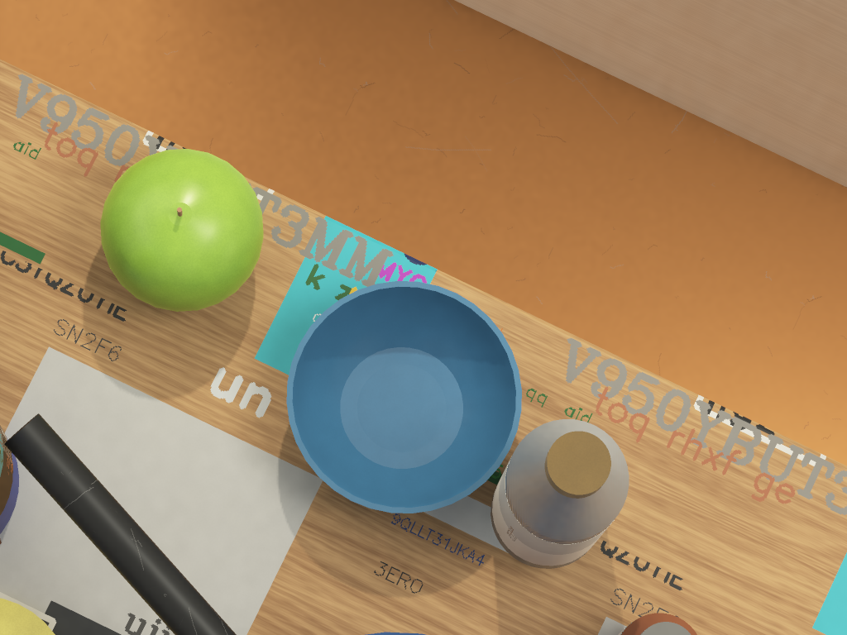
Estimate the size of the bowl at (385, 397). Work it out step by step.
Actual size ≈ 12.0 cm
Edge pixels: (287, 397), (521, 397)
Size in the image = 521 - 287 = 234 px
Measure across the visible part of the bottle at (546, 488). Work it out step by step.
Actual size ≈ 5.7 cm
Edge pixels: (506, 468), (612, 521)
Size in the image = √((612 - 506)² + (521 - 468)²) = 119 px
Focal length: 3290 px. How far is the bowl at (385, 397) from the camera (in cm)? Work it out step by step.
Distance from the camera = focal length · actual size / size in the image = 3290 · 12.0 / 234 = 168.7 cm
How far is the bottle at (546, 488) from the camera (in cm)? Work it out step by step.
Distance from the camera = focal length · actual size / size in the image = 3290 · 5.7 / 119 = 157.6 cm
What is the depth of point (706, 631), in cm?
170.6
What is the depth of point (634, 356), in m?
2.42
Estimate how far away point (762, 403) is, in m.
2.42
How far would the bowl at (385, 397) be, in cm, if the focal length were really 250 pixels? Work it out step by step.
Distance from the camera = focal length · actual size / size in the image = 250 · 12.0 / 234 = 12.8 cm
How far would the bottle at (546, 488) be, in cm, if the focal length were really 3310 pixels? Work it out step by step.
Distance from the camera = focal length · actual size / size in the image = 3310 · 5.7 / 119 = 158.5 cm
